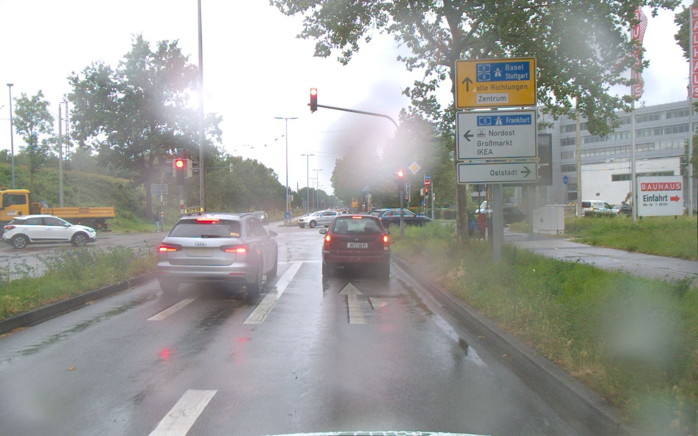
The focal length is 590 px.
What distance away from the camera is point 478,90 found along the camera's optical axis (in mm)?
14400

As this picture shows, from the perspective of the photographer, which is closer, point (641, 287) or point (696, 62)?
point (641, 287)

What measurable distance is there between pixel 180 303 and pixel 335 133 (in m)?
5.95

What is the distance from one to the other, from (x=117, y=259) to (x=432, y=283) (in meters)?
6.84

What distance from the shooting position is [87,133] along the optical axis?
65348mm

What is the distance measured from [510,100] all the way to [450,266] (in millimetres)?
4127

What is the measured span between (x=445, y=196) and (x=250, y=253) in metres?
6.00

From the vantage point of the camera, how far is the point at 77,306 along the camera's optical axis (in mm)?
9286

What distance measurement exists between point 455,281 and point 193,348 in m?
4.85

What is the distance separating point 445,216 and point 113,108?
63.5 metres

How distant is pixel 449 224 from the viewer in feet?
47.8

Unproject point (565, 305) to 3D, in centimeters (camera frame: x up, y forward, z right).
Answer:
(-111, 750, 270)

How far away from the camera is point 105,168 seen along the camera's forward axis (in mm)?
73857

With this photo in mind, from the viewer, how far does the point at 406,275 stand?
576 inches

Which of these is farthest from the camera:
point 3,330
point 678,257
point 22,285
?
point 678,257

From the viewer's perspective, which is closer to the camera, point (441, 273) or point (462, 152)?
point (441, 273)

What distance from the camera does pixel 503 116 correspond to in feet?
47.1

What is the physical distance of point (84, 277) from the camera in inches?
432

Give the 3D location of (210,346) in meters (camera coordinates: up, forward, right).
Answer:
(-2.19, 10.22, -2.51)

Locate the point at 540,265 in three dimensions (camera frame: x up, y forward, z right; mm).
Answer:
(-1150, 13929, 4406)

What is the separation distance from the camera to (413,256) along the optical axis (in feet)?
58.2

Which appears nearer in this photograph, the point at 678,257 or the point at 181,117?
the point at 678,257

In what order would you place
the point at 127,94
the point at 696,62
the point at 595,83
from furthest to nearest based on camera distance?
the point at 127,94, the point at 595,83, the point at 696,62
